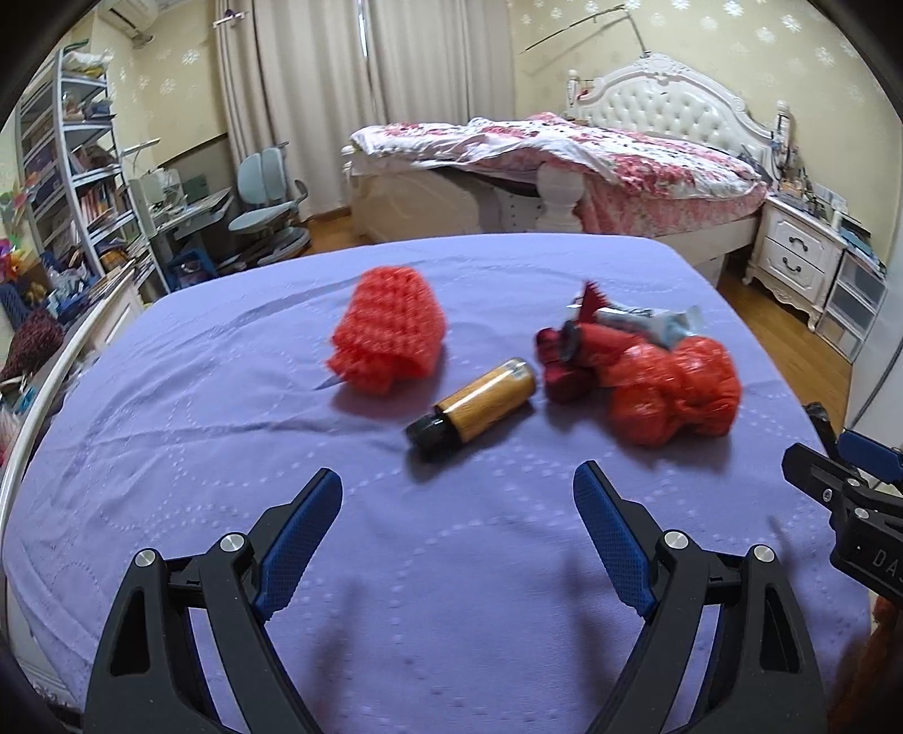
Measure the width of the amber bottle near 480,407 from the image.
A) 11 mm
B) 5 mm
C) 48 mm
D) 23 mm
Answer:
D) 23 mm
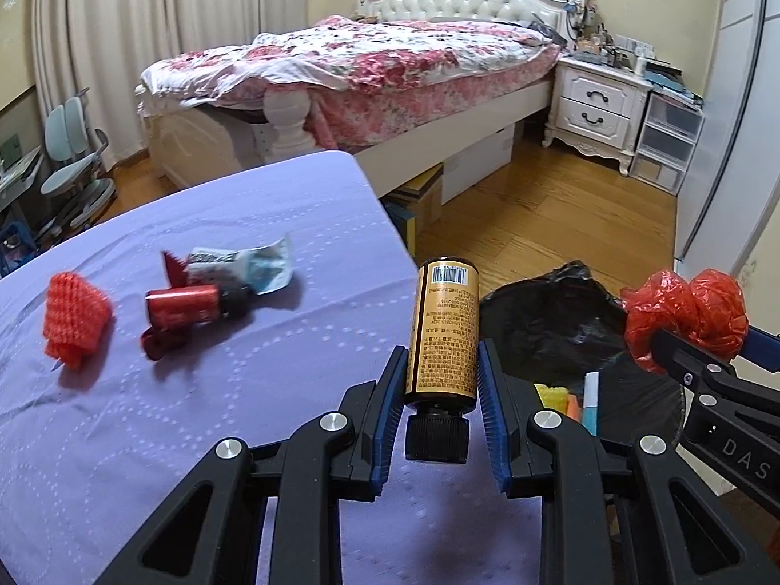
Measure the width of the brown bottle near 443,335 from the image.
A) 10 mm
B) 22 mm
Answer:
B) 22 mm
